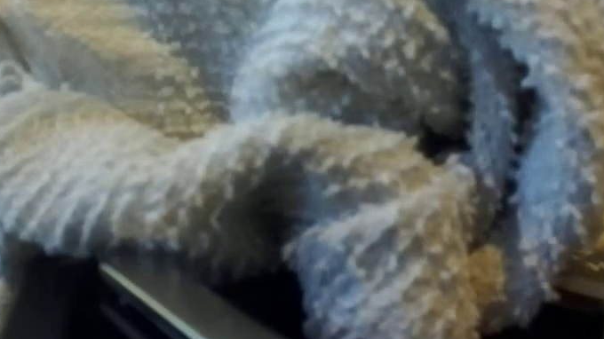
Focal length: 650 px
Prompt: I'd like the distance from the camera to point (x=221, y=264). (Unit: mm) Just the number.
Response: 97

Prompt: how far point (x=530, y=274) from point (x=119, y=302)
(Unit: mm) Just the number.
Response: 61

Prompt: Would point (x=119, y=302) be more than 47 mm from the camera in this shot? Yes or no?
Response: yes

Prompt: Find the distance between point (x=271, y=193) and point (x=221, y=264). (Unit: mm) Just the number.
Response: 13

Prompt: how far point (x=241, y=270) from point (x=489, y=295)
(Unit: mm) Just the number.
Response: 38

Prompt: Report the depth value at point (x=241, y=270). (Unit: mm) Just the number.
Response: 99

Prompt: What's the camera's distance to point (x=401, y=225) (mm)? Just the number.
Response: 91

